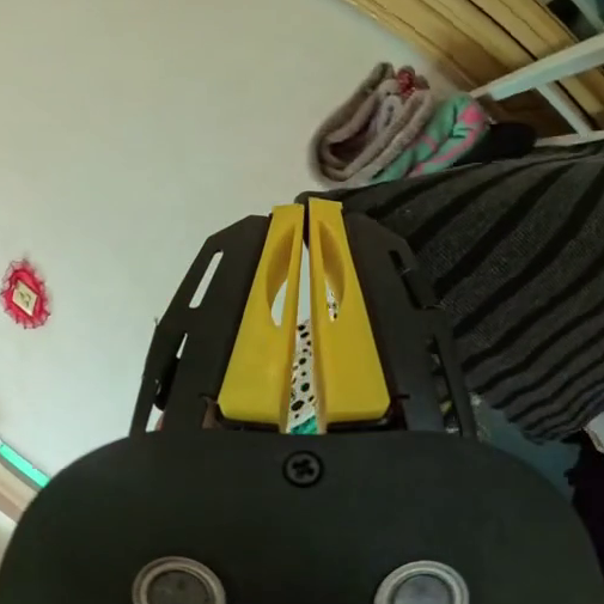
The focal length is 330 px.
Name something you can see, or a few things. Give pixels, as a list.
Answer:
- striped cloth [587, 261]

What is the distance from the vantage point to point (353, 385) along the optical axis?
0.071m

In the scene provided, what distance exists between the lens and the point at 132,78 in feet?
2.608

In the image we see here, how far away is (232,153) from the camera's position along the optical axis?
3.015ft

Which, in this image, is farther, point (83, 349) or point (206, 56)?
point (83, 349)

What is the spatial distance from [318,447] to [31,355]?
1.622 metres

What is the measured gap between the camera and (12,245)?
38.65 inches

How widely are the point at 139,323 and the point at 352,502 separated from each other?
4.001 ft

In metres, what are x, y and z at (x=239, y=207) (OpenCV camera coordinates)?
(-0.193, -0.284, 0.988)

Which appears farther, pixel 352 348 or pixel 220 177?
pixel 220 177

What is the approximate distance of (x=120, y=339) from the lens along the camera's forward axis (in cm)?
114.8

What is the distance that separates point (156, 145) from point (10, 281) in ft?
2.729

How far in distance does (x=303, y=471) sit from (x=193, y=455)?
0.019 m

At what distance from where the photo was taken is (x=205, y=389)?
6.9 centimetres

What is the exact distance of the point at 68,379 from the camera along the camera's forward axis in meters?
1.230

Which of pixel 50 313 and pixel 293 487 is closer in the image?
pixel 293 487

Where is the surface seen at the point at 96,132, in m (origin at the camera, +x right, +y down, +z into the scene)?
(-0.669, -0.499, 0.853)

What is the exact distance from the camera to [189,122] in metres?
0.868
